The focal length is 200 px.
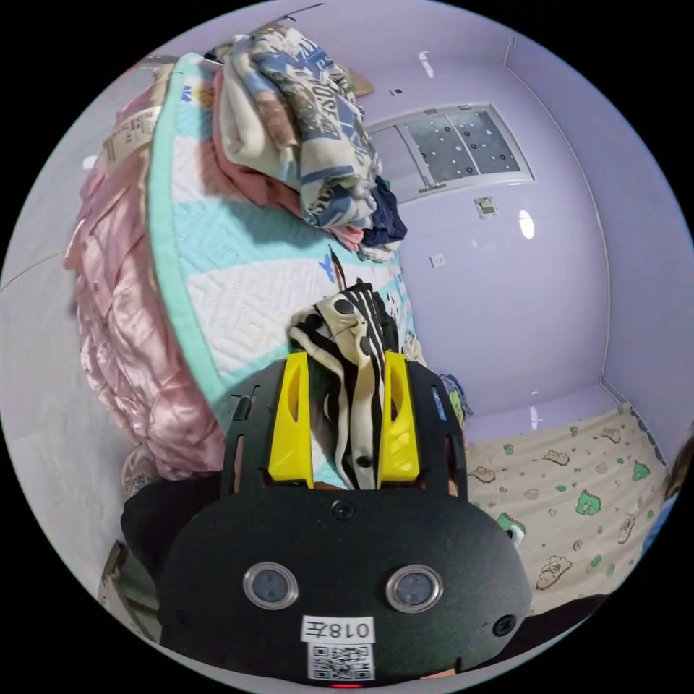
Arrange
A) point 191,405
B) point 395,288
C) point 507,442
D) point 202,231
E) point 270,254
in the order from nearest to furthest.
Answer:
point 202,231, point 191,405, point 270,254, point 395,288, point 507,442

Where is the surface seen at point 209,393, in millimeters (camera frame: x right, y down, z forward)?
(-124, 36, 153)

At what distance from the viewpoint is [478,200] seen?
1.31 m

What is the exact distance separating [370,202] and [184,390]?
394 mm

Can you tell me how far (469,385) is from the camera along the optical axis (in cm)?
203.0

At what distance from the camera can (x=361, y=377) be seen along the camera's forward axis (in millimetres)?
198

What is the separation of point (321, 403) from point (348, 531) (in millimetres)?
217

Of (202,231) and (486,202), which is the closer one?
(202,231)

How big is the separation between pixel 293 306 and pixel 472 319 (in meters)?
2.01

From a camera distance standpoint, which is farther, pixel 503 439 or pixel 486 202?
pixel 503 439

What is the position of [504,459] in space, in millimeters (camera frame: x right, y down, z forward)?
(1460, 1001, 1412)

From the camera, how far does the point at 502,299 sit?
160.0 cm

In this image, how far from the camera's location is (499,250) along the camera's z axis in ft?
4.70

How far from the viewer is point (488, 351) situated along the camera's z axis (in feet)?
6.02

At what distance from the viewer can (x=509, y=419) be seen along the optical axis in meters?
1.85

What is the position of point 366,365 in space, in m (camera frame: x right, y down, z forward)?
(0.016, 0.012, 0.192)

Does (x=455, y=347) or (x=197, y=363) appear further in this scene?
(x=455, y=347)

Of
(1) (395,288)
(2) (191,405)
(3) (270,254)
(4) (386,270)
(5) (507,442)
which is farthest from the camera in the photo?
(5) (507,442)

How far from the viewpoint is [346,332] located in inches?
7.60

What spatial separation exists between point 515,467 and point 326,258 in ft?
7.06

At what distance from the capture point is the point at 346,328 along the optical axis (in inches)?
7.60

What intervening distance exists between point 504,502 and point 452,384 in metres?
1.24

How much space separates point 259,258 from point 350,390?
0.17 m
